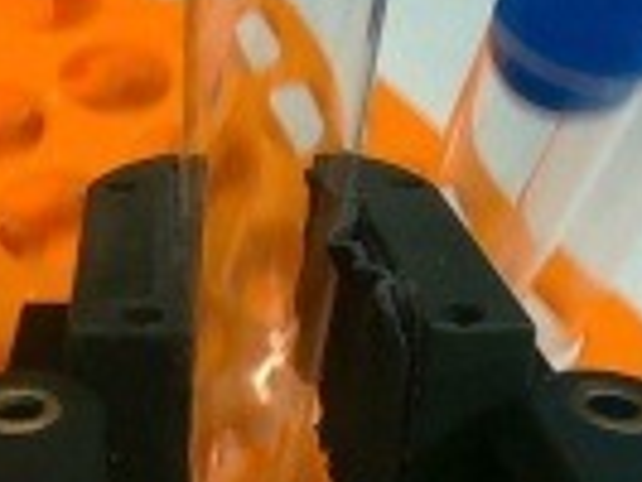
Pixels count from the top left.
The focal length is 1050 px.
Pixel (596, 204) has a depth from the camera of 4.7 inches.
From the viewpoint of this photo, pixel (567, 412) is 2.6 inches away.
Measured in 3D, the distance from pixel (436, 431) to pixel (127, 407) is 0.9 inches.
